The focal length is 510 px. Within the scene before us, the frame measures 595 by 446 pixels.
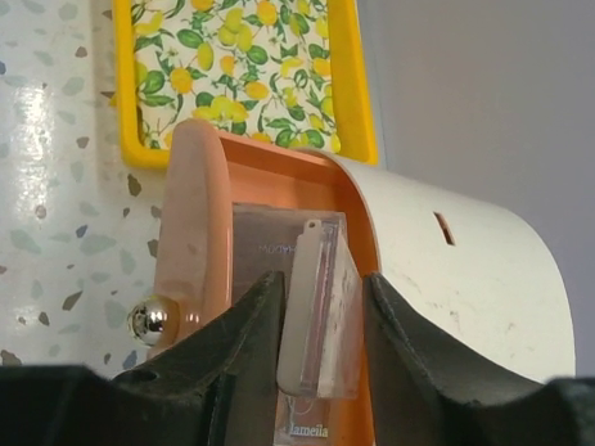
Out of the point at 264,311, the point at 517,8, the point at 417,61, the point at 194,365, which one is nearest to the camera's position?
the point at 194,365

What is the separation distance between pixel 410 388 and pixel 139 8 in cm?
43.7

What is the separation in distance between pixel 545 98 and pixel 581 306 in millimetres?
184

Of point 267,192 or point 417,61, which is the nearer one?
point 267,192

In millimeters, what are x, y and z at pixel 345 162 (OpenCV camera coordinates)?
(26, -33, 276)

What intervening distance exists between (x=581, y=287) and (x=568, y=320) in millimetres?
119

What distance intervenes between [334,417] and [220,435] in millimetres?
172

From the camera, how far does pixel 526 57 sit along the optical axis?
0.454 metres

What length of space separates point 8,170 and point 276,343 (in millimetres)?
345

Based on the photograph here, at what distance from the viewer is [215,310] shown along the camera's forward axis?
0.192 metres

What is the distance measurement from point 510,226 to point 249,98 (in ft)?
0.891

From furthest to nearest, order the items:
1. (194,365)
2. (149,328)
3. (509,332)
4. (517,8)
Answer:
(517,8) → (509,332) → (149,328) → (194,365)

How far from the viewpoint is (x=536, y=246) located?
0.322 meters

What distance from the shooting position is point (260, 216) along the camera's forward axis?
0.219 metres

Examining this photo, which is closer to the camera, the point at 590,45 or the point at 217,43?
the point at 590,45

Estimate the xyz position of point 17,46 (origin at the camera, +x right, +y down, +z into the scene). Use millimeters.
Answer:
(-219, -138, 406)

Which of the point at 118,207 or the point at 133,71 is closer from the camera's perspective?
the point at 133,71

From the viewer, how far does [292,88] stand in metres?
0.513

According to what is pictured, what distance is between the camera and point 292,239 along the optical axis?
0.225 metres

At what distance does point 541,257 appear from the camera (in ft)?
1.036

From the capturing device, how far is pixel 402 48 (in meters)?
0.597

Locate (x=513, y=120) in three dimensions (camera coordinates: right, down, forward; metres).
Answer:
(0.203, -0.097, 0.464)

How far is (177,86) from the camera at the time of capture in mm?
438
